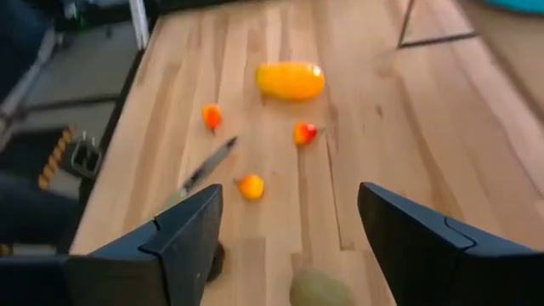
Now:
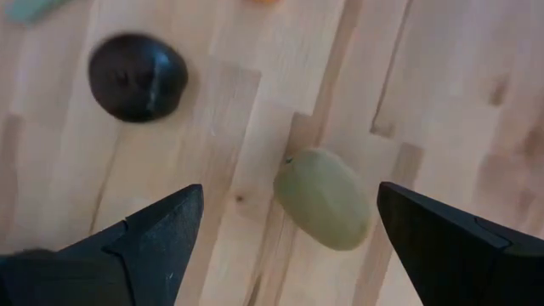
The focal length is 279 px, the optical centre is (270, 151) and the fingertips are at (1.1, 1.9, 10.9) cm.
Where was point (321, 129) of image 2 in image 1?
[311, 257]
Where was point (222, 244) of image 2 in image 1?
out of view
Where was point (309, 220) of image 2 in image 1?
out of view
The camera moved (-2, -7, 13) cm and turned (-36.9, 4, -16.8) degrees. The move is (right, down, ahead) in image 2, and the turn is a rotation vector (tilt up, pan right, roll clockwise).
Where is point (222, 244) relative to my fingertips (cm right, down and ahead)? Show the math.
Match in image 1: out of view, so can't triangulate
Depth by eye ≈ 20.7 cm
Right of the camera = (x - centre x) · depth / focal length = (222 - 270) · 20.7 / 279 = -3.6 cm
Down from the camera = (y - centre y) · depth / focal length = (244 - 151) · 20.7 / 279 = 6.9 cm
From the fingertips = (right, down, depth) - fingertips = (-3.6, 6.9, 20.7) - (1.1, 1.9, 10.9) = (-4.7, 5.0, 9.8) cm
Between the fingers? no
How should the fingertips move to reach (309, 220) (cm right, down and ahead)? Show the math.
Match in image 1: out of view, so can't triangulate
Depth by eye ≈ 16.3 cm
Right of the camera = (x - centre x) · depth / focal length = (309 - 270) · 16.3 / 279 = 2.3 cm
Down from the camera = (y - centre y) · depth / focal length = (220 - 151) · 16.3 / 279 = 4.0 cm
From the fingertips = (right, down, depth) - fingertips = (2.3, 4.0, 16.3) - (1.1, 1.9, 10.9) = (1.2, 2.1, 5.4) cm
Between the fingers? no
